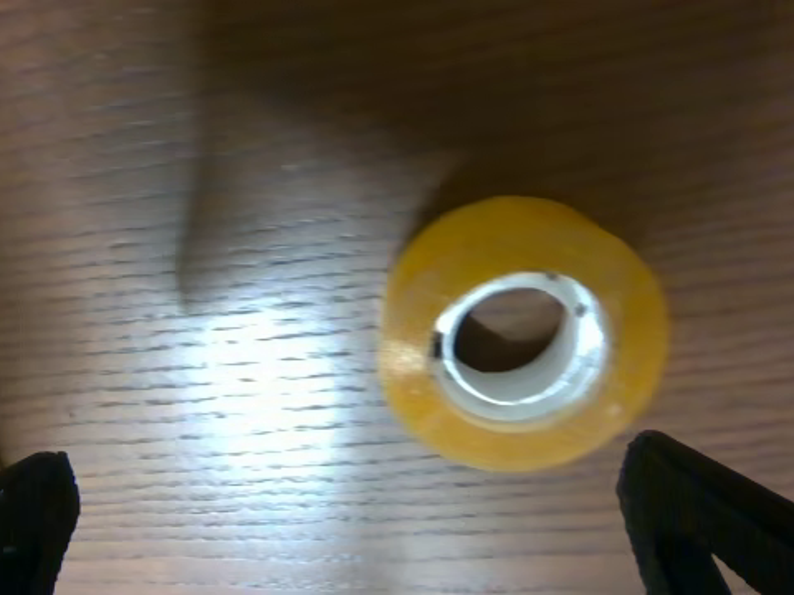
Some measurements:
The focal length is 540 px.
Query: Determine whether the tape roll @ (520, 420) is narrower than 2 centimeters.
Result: No
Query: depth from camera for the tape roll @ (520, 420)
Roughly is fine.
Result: 4 inches, roughly.
